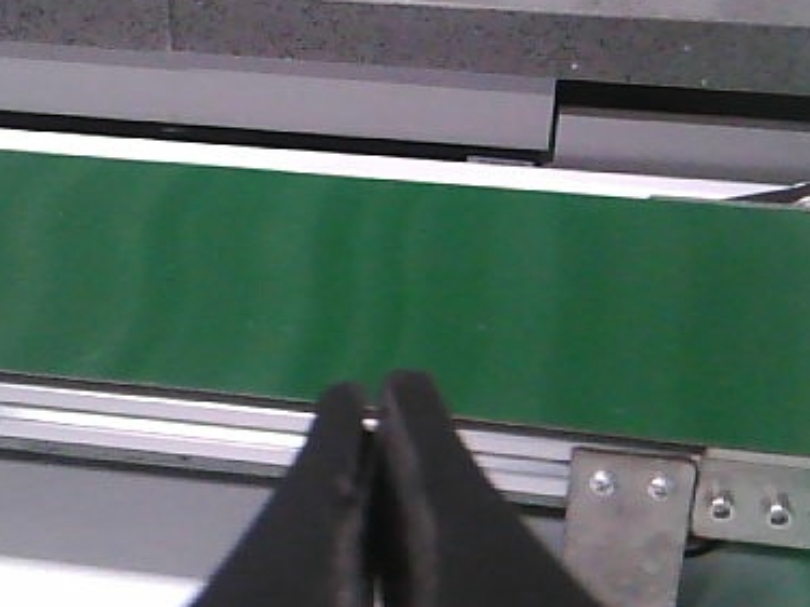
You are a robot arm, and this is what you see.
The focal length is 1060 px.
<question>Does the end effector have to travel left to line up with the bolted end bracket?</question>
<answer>No</answer>
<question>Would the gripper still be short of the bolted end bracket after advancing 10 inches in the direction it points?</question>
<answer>No</answer>
